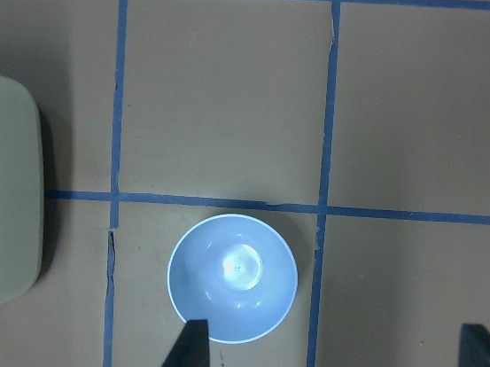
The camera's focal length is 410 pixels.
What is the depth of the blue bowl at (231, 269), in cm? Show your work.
Real span ≈ 13.5 cm
Edges: (178, 242), (286, 312)
Apparent span = √((286 - 178)² + (312 - 242)²) = 129 px
Depth = focal length × real span / apparent span = 410 × 13.5 / 129 = 42.9 cm
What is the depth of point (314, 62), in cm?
46.4
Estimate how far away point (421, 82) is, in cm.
46.1
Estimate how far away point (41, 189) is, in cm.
46.0
